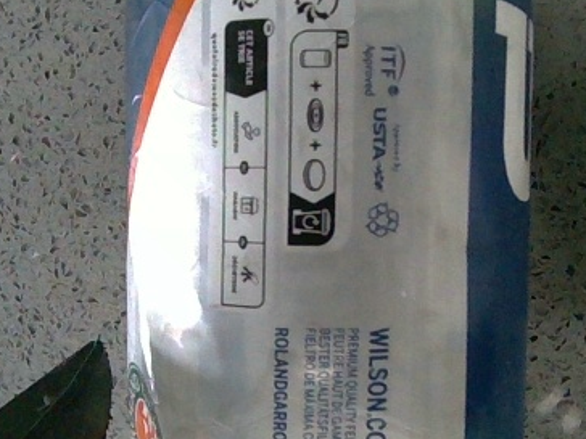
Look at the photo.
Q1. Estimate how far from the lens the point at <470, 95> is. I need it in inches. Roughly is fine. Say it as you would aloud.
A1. Three inches

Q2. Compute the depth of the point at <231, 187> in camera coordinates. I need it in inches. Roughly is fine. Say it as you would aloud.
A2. Three inches

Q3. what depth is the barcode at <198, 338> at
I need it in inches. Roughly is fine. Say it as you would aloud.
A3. Can't see any barcode

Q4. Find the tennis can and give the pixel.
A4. <329, 229>

